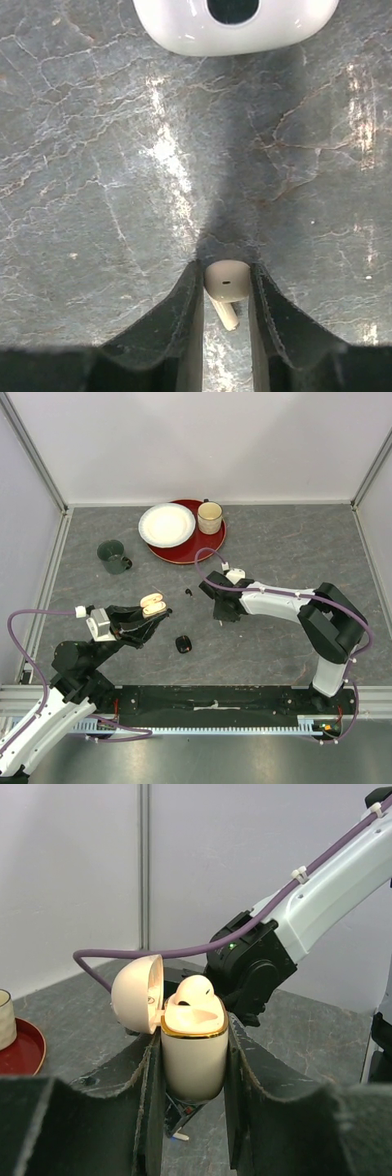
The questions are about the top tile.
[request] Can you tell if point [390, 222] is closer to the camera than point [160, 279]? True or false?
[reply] true
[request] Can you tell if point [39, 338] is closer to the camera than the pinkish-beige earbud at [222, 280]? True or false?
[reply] false
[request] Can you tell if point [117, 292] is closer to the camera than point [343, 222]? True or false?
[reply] false
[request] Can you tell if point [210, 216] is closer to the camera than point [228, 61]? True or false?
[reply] false
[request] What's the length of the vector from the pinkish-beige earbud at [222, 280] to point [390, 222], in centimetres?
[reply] 6.2 cm
